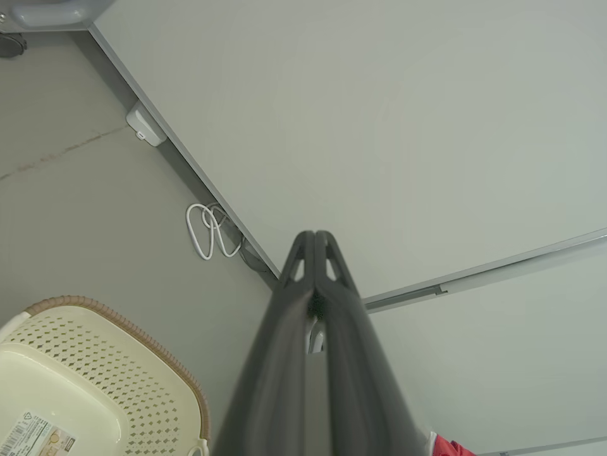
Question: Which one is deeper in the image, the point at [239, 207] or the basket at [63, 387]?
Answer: the point at [239, 207]

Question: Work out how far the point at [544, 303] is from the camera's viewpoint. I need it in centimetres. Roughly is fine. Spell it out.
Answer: eighty-five centimetres

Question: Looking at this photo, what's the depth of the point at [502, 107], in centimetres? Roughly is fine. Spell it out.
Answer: fifty-nine centimetres

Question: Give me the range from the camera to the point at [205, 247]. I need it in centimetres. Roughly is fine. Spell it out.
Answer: eighty-one centimetres

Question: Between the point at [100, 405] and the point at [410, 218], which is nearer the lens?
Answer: the point at [100, 405]

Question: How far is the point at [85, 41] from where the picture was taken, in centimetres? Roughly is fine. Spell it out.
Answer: sixty-nine centimetres

